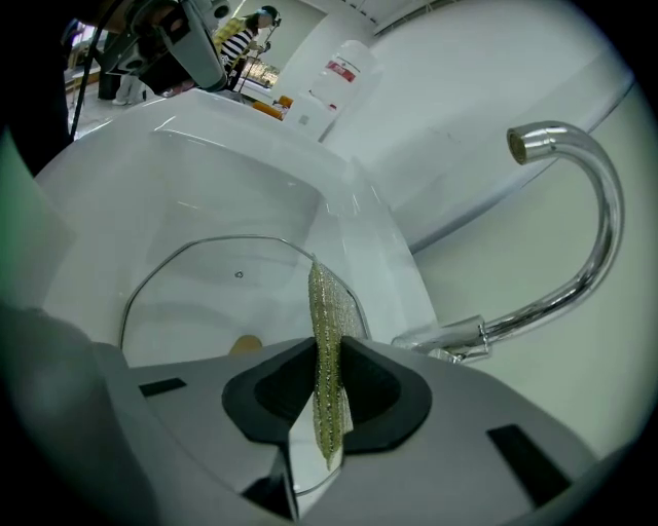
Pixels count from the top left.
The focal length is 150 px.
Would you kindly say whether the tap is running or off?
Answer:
Off
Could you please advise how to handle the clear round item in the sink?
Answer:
Grip it firmly and avoid knocking it.
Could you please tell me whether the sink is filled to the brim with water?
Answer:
No, it isn't.
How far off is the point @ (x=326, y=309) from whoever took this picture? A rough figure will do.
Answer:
It's 11 cm away.
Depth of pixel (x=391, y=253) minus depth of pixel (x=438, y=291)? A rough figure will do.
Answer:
Roughly -5 cm.
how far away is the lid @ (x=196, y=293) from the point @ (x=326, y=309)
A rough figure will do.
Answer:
Just about 21 cm.
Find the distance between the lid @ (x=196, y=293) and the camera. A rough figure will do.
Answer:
19 cm or so.
